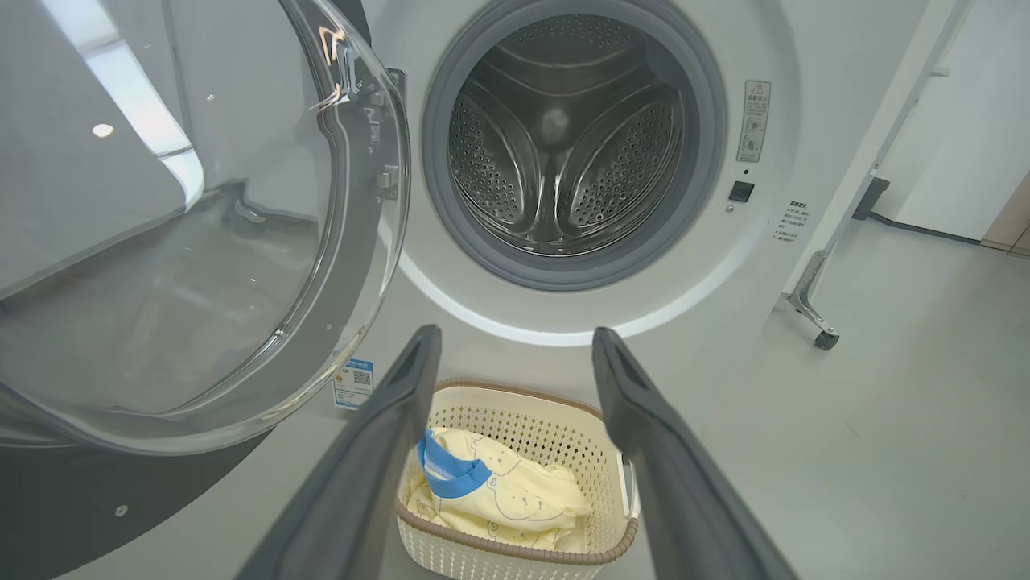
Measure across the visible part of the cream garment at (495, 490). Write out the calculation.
True span ≈ 20.2 cm
Edge pixels: (422, 468), (580, 516)
Span in pixels = √((580 − 422)² + (516 − 468)²) = 165 px
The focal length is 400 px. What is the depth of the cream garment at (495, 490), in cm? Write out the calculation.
Depth = focal length × true span / span in pixels = 400 × 20.2 / 165 = 49.0 cm
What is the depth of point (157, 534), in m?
0.450
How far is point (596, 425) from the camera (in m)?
0.540
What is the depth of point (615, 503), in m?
0.460
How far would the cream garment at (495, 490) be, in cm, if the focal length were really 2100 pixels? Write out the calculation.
Depth = focal length × true span / span in pixels = 2100 × 20.2 / 165 = 257.1 cm
